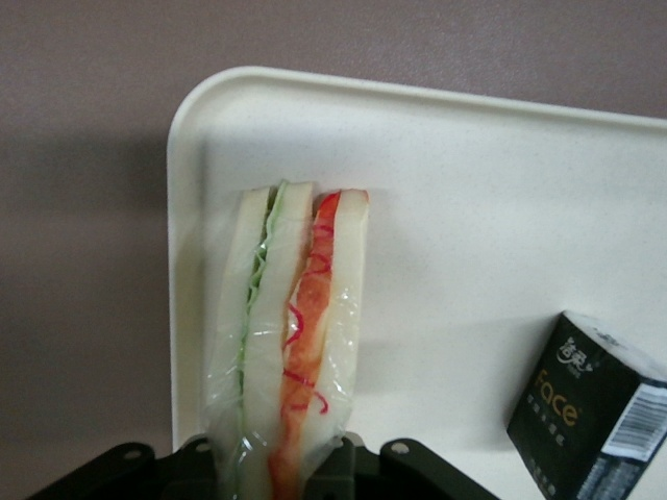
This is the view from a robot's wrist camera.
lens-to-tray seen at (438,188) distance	6.8 inches
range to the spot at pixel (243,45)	6.2 inches
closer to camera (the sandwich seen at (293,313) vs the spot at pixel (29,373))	The sandwich seen at (293,313)
